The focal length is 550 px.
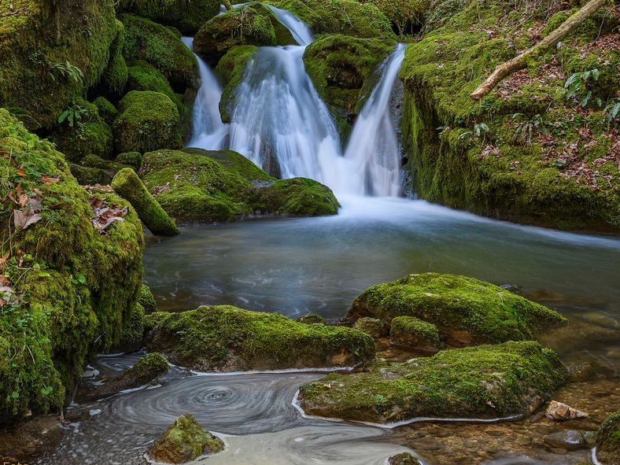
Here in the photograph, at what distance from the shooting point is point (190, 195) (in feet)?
39.4

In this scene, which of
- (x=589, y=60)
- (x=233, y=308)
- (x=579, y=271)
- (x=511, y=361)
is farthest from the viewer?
(x=589, y=60)

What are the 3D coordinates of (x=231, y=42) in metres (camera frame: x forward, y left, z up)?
(18.60, 2.63, 6.40)

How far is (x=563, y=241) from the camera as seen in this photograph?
9.41 m

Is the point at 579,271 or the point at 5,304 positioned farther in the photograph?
the point at 579,271

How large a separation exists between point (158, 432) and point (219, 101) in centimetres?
1534

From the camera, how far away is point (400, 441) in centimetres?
321

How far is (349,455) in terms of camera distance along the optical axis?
3.06 metres

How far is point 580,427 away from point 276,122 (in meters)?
13.9

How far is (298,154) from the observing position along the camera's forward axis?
1587 cm

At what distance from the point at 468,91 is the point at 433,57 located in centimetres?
237

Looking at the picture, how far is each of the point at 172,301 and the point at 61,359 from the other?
297cm

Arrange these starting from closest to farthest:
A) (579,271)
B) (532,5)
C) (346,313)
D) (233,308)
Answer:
1. (233,308)
2. (346,313)
3. (579,271)
4. (532,5)

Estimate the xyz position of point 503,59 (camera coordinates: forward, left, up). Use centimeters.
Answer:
(1150, -416, 371)

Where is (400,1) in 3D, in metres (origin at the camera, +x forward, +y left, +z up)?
(22.24, -3.70, 9.50)

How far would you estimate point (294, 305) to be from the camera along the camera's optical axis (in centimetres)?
628

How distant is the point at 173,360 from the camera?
14.3 feet

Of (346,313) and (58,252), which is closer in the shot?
(58,252)

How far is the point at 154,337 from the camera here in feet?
15.2

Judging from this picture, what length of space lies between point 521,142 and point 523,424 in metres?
8.17

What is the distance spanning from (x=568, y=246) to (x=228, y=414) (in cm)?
740

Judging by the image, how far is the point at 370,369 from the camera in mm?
4184

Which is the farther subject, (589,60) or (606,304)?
(589,60)
